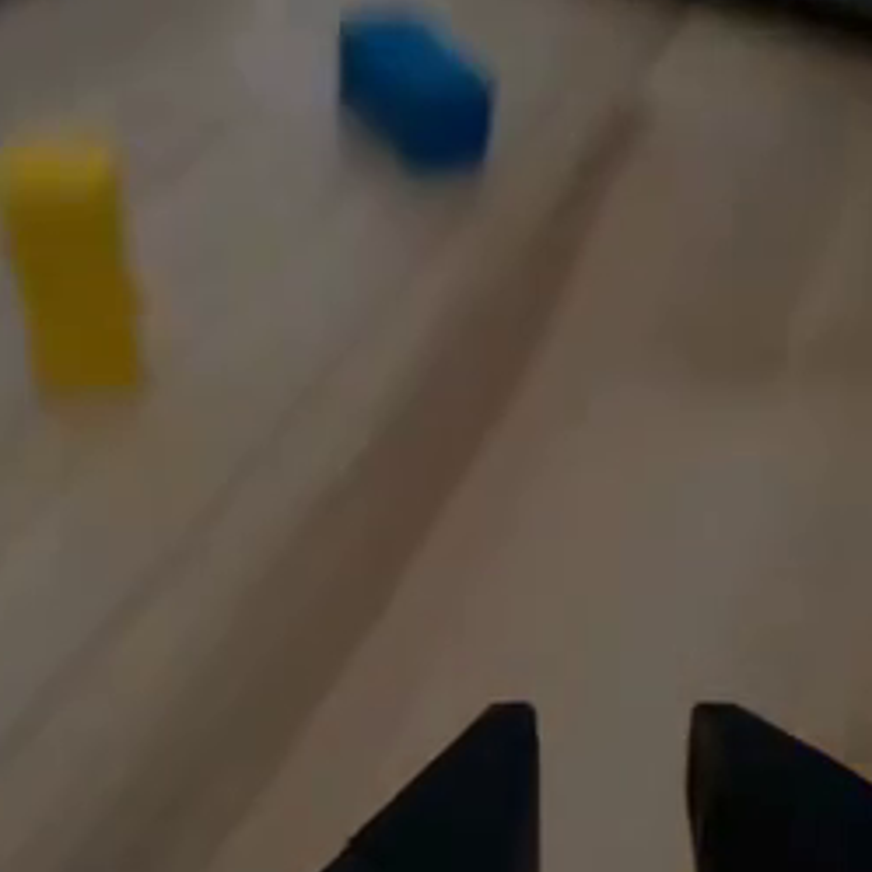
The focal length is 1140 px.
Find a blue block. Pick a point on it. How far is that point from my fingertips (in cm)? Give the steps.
Where the fingertips would meet: pixel (621, 762), depth ≈ 11.0 cm
Blue block: pixel (411, 82), depth ≈ 38.3 cm
Forward = object depth - fingertip depth = 38.3 - 11.0 = 27.3 cm
Right of the fingertips ≈ -4.6 cm
Down from the fingertips ≈ -18.2 cm
Straight-line distance = √(forward² + right² + down²) = √(27.3² + (-4.6)² + (-18.2)²) = 33.1 cm
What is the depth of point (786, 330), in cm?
36.1
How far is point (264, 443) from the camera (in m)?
0.30
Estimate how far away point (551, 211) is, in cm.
39.0
